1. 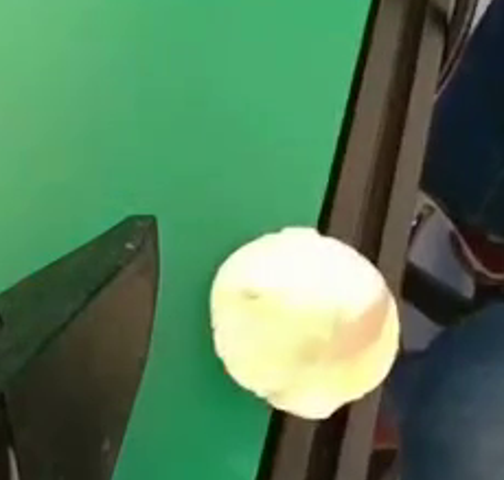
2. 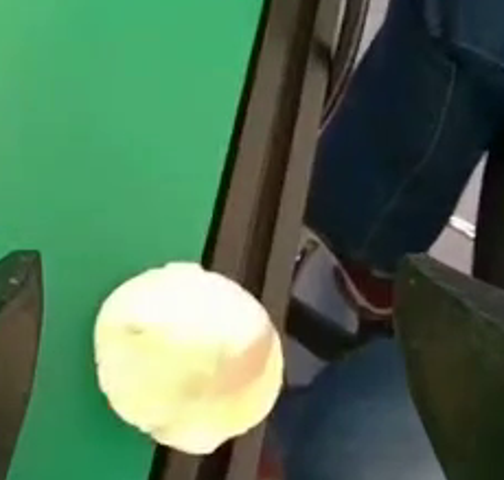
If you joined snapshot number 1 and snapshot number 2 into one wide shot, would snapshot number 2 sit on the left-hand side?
no
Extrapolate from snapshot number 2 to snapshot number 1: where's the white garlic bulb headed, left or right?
right
